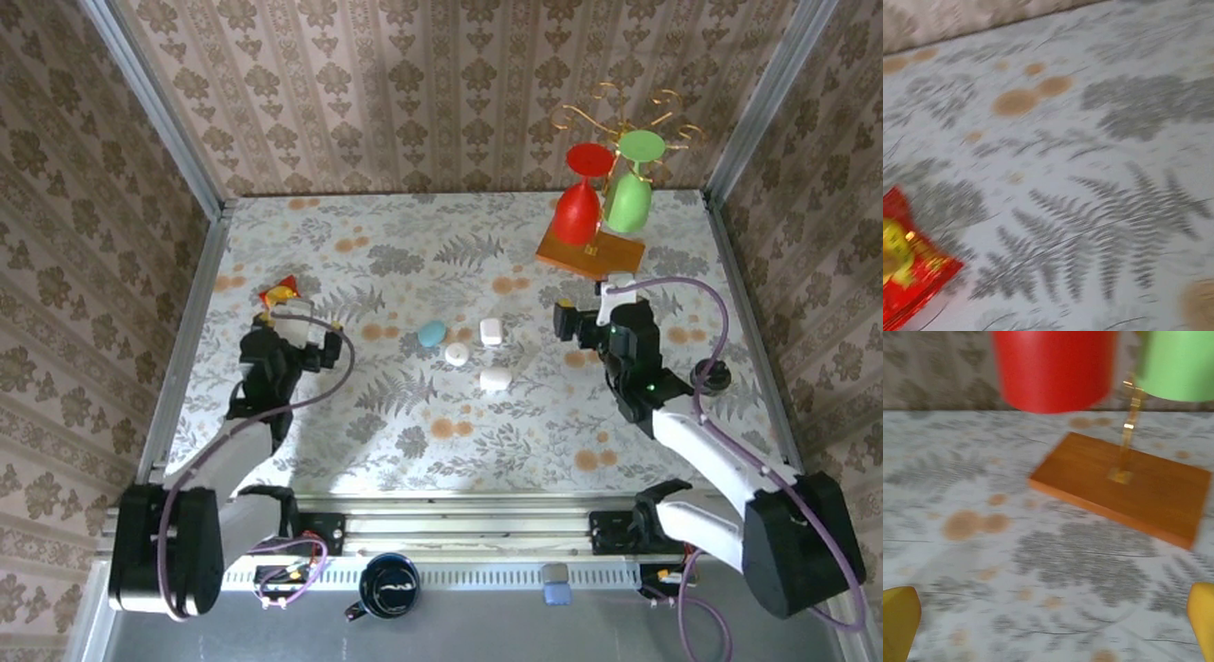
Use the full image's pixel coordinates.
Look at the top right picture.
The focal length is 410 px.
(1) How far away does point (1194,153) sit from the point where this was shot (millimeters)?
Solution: Roughly 304 mm.
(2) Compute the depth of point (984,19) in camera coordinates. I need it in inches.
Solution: Roughly 19.5 in.
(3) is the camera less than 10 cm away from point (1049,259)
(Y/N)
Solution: N.
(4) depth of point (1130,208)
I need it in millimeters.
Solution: Roughly 276 mm.
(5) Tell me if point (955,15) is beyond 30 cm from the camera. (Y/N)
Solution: Y.
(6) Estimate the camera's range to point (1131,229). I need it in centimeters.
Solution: Roughly 26.5 cm.
